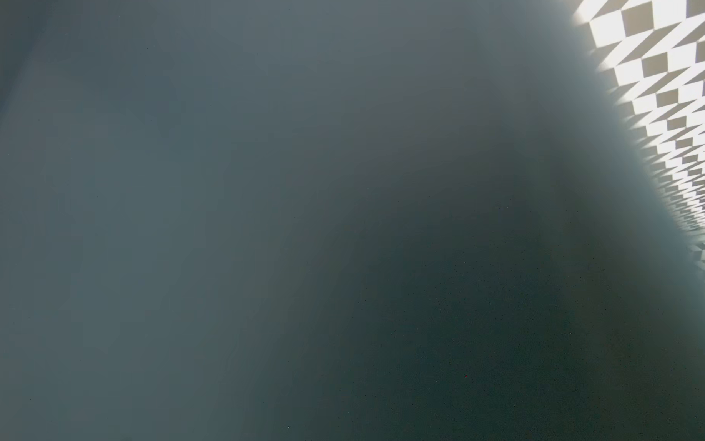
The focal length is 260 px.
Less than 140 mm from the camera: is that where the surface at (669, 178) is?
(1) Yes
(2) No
(2) No
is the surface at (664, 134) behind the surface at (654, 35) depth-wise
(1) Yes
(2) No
(1) Yes
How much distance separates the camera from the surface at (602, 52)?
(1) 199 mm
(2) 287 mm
(1) 199 mm
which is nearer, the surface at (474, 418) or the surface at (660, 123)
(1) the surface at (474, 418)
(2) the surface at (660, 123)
(1) the surface at (474, 418)
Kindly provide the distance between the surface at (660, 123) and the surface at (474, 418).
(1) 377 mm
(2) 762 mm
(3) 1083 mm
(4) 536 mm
(1) 377 mm
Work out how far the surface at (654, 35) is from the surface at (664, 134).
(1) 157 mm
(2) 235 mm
(1) 157 mm
